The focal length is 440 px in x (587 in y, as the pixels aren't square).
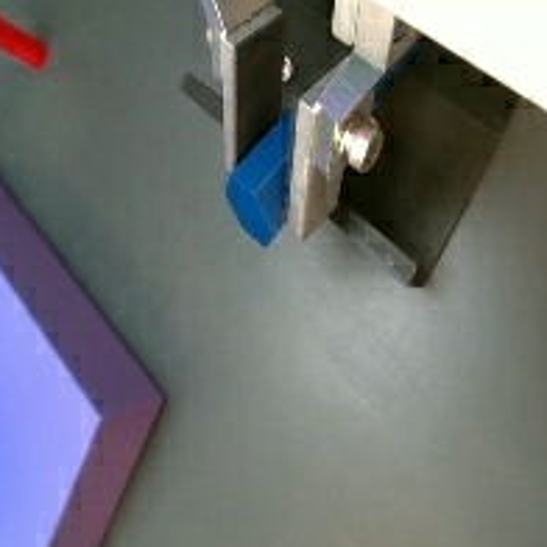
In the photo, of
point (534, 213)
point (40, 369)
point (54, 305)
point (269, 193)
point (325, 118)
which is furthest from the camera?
point (54, 305)

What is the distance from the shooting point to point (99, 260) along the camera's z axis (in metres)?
0.28

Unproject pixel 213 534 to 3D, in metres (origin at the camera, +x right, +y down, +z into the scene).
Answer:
(-0.033, 0.108, 0.240)

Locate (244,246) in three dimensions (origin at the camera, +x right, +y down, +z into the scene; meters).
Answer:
(-0.016, -0.011, 0.238)

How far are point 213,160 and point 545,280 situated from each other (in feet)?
0.55

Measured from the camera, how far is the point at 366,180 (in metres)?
0.20

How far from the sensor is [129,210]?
27.1cm

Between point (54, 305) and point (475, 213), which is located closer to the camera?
point (475, 213)

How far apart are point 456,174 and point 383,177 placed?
3.0cm

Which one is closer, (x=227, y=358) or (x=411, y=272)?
(x=411, y=272)

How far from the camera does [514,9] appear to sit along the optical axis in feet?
0.21

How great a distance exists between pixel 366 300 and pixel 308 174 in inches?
3.70

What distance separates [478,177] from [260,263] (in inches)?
4.22

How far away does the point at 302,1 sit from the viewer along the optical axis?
0.22 meters

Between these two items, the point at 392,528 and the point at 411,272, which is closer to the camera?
the point at 411,272

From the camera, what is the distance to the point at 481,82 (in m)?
0.18

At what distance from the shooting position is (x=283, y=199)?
0.15 meters

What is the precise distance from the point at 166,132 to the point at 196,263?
0.211ft

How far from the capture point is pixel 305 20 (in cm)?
22.0

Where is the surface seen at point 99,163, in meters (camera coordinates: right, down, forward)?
(-0.115, -0.055, 0.282)

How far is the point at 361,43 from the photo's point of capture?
111mm

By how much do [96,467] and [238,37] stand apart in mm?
178

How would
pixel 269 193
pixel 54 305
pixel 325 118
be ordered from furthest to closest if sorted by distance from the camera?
pixel 54 305 → pixel 269 193 → pixel 325 118
